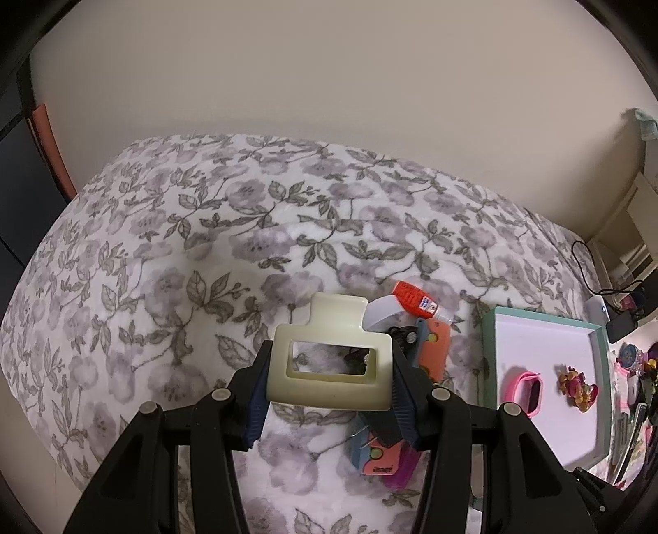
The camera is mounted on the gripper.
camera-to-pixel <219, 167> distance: 390 millimeters
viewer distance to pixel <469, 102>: 314 millimeters
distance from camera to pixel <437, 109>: 347 millimeters
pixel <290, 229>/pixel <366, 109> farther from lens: pixel <366, 109>
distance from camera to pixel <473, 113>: 327 millimeters
